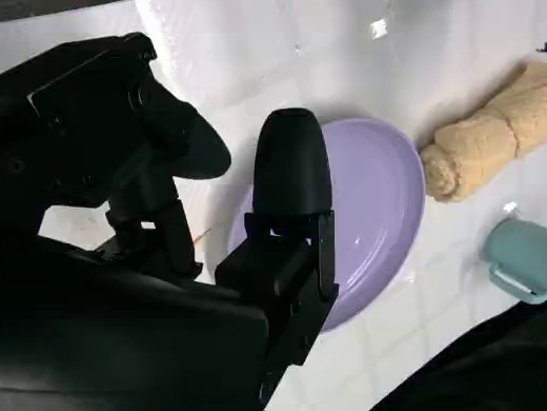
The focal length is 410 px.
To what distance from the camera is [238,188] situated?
30.8 centimetres

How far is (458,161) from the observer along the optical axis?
1.168 feet

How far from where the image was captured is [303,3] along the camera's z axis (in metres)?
0.285

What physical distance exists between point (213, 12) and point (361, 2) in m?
0.117

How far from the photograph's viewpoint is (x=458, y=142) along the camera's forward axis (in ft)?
1.176

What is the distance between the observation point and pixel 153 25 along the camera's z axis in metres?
0.244

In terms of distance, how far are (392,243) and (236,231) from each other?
17.4 cm

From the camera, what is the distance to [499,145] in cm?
36.4

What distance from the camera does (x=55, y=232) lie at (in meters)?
0.259

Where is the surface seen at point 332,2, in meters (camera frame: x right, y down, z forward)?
(0.042, -0.144, 0.295)

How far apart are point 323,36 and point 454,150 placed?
0.154m

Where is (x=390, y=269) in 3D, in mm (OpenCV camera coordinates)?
(114, 62, 399)

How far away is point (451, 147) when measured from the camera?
36.0 centimetres

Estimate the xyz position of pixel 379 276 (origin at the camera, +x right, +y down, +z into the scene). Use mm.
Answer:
(103, 70, 401)

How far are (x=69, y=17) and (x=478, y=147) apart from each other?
0.322m

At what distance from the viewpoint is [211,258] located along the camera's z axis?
0.321 m
